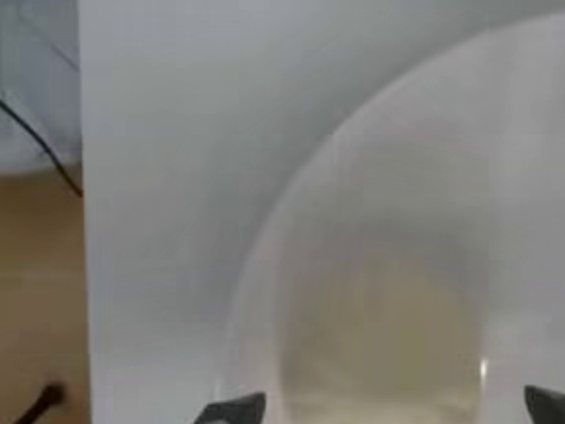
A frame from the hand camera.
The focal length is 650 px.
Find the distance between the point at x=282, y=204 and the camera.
24.2 cm

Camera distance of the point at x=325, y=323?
25.2 cm

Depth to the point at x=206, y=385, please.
27.6 cm

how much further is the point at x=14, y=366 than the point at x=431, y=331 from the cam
80.5 cm

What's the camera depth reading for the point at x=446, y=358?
25.2 cm

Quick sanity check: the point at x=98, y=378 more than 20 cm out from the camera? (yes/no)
Yes

